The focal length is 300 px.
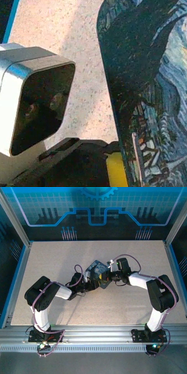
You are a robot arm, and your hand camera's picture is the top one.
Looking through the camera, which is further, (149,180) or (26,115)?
(26,115)

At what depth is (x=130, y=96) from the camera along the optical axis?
12.5cm

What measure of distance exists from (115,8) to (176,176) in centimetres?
8.6

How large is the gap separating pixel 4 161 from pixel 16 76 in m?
0.062

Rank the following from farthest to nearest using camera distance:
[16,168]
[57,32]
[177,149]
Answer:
1. [57,32]
2. [16,168]
3. [177,149]

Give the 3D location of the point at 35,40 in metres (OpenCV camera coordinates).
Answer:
(-0.085, -0.080, 0.480)

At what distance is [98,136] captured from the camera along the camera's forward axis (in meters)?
0.281

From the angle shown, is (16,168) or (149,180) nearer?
(149,180)

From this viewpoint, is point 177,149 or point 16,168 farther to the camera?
point 16,168

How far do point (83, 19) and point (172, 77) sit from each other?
262 mm

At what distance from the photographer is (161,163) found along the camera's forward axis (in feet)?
0.347

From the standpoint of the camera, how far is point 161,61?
4.50 inches

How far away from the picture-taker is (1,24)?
2.232 feet

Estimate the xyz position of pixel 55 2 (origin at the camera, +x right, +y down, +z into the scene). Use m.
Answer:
(-0.051, -0.126, 0.437)

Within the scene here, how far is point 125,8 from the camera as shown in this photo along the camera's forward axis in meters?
0.139

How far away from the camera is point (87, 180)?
0.599ft

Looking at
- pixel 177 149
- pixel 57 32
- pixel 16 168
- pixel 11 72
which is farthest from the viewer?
pixel 57 32

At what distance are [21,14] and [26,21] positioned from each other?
0.041 metres

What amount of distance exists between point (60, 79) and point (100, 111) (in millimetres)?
140

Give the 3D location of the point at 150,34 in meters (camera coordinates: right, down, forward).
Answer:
(0.023, -0.024, 0.121)

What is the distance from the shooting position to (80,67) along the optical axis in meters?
0.338

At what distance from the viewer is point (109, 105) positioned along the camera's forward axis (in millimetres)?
279

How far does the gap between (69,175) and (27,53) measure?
74mm
